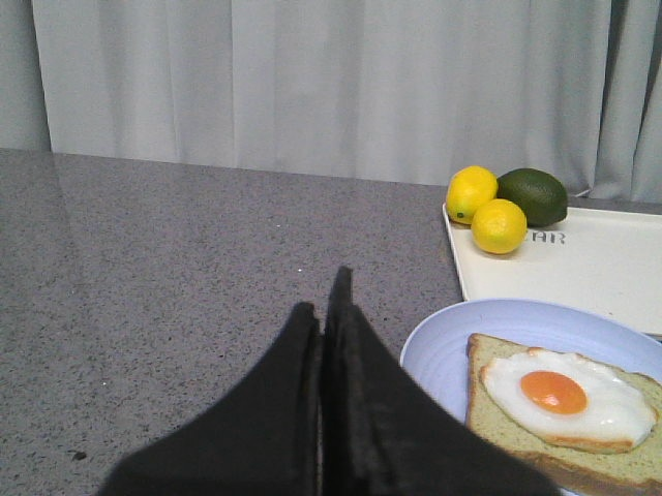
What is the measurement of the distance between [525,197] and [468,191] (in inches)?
2.74

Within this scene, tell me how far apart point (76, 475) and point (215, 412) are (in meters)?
0.29

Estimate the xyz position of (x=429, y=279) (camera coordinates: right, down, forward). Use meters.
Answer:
(0.101, 0.056, 0.521)

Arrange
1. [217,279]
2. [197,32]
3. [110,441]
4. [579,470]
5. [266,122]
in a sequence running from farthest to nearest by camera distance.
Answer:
[266,122]
[197,32]
[217,279]
[110,441]
[579,470]

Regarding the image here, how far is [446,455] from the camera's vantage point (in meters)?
0.06

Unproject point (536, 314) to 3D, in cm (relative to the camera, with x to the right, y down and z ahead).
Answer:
(17.5, 7.7, 43.7)

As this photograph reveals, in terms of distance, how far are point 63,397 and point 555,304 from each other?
1.283 ft

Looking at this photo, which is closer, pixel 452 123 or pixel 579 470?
pixel 579 470

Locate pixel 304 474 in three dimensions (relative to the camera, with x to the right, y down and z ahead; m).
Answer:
(-0.003, 0.030, 0.062)

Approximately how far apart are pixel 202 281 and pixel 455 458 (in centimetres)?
45.6

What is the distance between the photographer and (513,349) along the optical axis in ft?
1.26

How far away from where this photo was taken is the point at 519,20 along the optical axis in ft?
2.15

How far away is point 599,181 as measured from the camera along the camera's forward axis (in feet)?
2.45

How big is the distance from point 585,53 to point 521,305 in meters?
0.41

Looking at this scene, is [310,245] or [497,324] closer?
[497,324]

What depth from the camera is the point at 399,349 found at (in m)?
0.42

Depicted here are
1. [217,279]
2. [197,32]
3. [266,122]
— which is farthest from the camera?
[266,122]

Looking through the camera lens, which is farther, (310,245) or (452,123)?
(452,123)

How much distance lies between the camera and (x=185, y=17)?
2.237 ft

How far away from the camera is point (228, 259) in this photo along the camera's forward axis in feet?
1.76

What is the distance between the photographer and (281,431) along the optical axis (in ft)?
0.22

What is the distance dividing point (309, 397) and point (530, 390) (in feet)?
0.96

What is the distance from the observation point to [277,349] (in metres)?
0.10
